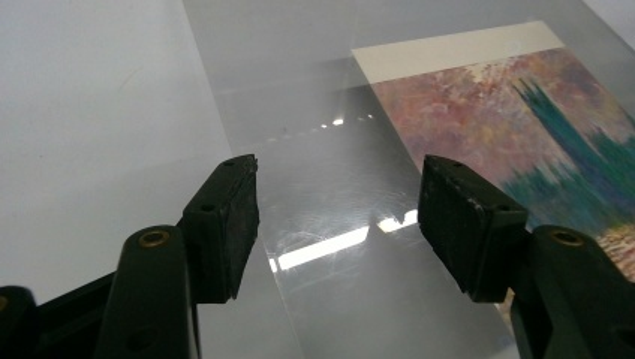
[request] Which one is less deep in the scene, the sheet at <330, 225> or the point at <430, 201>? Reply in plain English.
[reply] The nearer one is the point at <430, 201>.
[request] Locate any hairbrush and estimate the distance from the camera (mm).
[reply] I don't see any hairbrush in this image.
